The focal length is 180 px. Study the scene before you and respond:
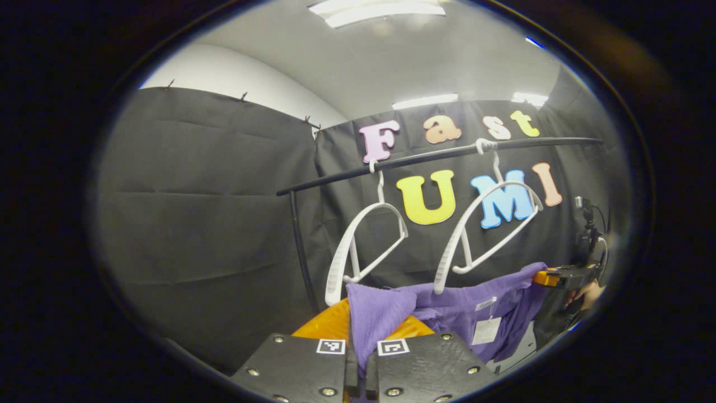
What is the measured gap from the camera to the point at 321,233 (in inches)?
42.29

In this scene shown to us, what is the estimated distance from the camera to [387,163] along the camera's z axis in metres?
0.329

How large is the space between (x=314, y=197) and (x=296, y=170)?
22.8 centimetres

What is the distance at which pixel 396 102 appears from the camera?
260.0cm

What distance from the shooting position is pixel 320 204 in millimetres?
1143

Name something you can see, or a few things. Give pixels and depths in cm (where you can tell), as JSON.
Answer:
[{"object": "black rail", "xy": [436, 154], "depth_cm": 29.1}, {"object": "purple knit garment", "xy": [447, 313]}]

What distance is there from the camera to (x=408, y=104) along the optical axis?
2499 mm

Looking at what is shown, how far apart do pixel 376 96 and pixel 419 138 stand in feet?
7.070

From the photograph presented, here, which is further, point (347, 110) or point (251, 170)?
point (347, 110)

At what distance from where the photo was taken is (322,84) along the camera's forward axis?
210.1 centimetres

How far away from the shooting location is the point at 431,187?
2.935 ft

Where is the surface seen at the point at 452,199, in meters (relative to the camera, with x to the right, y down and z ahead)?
(0.482, -0.025, 0.823)

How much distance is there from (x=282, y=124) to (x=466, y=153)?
1.204m

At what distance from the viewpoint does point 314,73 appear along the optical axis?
1.842m

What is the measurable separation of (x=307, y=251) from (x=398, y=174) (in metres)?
0.722

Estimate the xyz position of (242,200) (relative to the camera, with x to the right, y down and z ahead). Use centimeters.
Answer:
(-54.9, -2.0, 72.6)

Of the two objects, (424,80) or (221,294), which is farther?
(424,80)

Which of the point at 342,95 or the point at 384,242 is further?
the point at 342,95
